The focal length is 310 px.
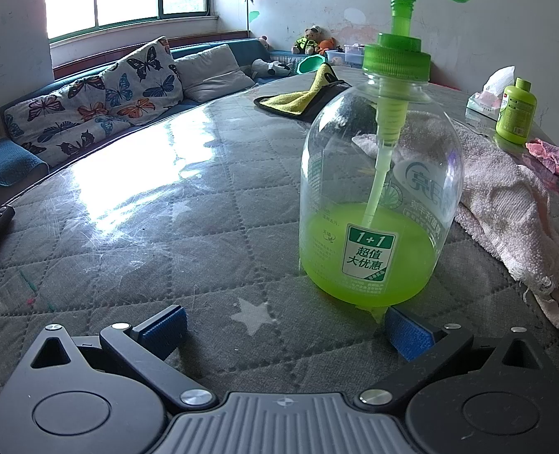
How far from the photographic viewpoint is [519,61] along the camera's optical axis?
150.4cm

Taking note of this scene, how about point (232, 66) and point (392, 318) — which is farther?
point (232, 66)

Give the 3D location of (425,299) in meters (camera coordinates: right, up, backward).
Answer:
(0.087, -0.043, -0.166)

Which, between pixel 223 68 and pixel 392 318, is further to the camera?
pixel 223 68

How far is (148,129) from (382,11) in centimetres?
243.7

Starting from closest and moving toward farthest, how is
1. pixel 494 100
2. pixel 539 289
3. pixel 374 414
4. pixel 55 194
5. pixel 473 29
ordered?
1. pixel 374 414
2. pixel 539 289
3. pixel 55 194
4. pixel 494 100
5. pixel 473 29

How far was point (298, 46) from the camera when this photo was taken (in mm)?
2404

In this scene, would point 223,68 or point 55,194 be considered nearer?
point 55,194

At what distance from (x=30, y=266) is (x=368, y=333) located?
0.248 m

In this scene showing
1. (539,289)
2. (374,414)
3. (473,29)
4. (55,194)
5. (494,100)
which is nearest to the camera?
(374,414)

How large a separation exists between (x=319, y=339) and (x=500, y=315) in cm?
11.8

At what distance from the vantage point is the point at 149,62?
62.36 inches

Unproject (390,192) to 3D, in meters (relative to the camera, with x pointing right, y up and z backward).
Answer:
(0.046, 0.014, -0.122)

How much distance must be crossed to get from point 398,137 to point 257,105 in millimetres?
415

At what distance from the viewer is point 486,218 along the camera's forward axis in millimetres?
184

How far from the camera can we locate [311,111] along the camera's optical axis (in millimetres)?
413

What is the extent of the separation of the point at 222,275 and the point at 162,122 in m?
0.355

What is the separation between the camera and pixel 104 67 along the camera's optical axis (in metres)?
1.464

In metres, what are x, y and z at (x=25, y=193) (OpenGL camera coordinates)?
(-0.315, 0.043, -0.282)

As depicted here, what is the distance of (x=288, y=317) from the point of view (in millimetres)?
159

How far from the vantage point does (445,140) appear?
119 millimetres

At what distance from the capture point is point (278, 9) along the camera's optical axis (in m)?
2.367

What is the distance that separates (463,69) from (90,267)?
259.1 cm
